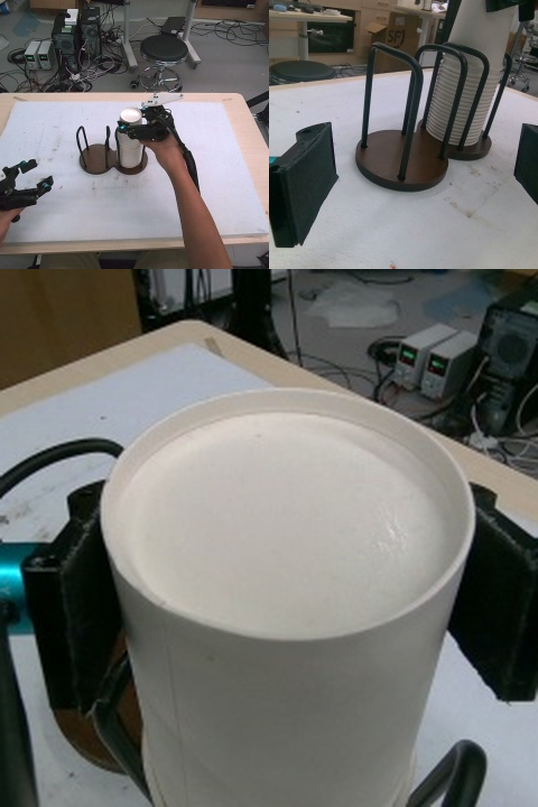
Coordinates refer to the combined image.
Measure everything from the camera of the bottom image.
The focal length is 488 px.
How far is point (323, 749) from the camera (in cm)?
8.2
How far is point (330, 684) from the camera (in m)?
0.072
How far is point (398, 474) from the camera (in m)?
0.095
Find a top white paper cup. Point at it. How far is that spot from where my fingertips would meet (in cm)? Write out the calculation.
Where the fingertips would meet: at (275, 574), depth ≈ 11.2 cm
Top white paper cup: at (283, 595), depth ≈ 7.6 cm
Ahead = object depth − fingertip depth = 7.6 − 11.2 = -3.6 cm
Right of the fingertips ≈ -0.2 cm
Down from the fingertips ≈ 0.1 cm
Distance = √(ahead² + right² + down²) = √((-3.6)² + (-0.2)² + 0.1²) = 3.6 cm
